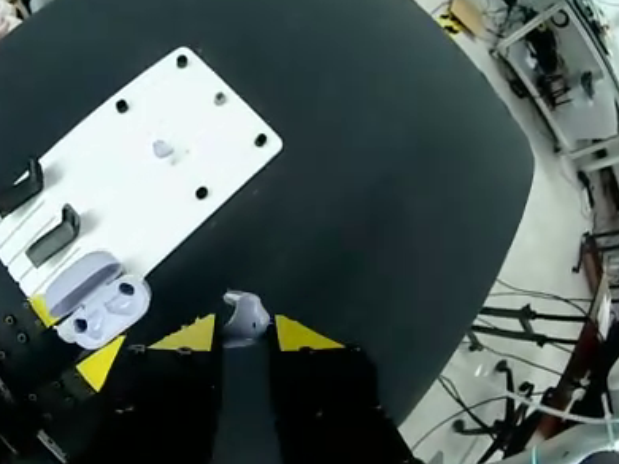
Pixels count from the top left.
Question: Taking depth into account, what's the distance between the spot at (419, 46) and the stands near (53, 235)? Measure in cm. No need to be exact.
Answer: 53 cm

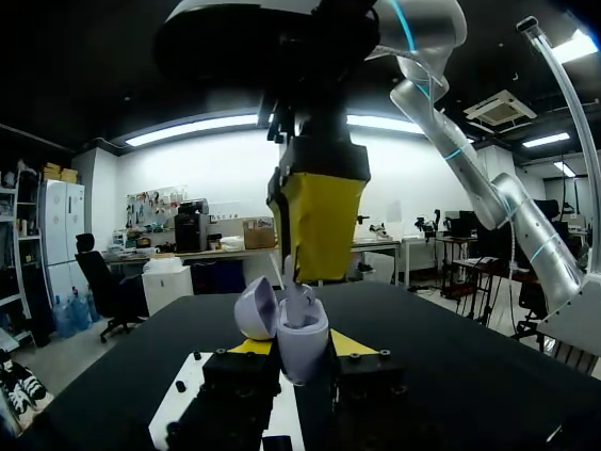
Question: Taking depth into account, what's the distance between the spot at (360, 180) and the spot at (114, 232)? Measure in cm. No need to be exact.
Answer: 399 cm

